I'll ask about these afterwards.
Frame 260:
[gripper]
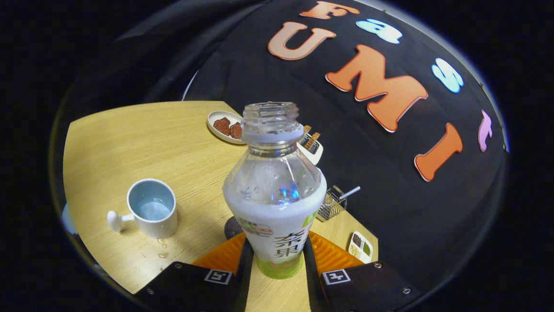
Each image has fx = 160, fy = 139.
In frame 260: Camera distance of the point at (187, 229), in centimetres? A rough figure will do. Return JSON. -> {"value_cm": 23}
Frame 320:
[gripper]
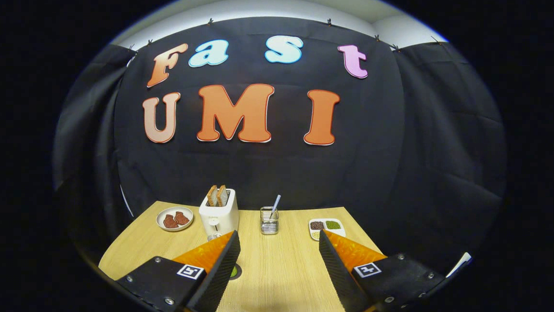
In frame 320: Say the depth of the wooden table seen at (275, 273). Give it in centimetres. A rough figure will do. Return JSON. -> {"value_cm": 35}
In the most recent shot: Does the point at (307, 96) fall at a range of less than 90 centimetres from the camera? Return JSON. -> {"value": true}
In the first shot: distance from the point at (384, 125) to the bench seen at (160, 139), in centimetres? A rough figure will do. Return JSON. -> {"value_cm": 77}
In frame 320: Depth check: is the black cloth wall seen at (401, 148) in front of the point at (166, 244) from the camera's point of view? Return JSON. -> {"value": false}
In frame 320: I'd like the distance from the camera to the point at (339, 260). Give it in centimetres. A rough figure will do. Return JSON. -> {"value_cm": 8}
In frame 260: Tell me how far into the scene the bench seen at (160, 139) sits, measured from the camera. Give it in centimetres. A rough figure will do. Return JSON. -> {"value_cm": 38}
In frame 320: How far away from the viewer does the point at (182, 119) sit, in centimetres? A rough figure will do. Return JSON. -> {"value_cm": 68}
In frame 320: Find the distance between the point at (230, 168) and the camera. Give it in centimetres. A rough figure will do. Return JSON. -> {"value_cm": 73}
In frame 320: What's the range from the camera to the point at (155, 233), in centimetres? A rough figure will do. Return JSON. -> {"value_cm": 47}
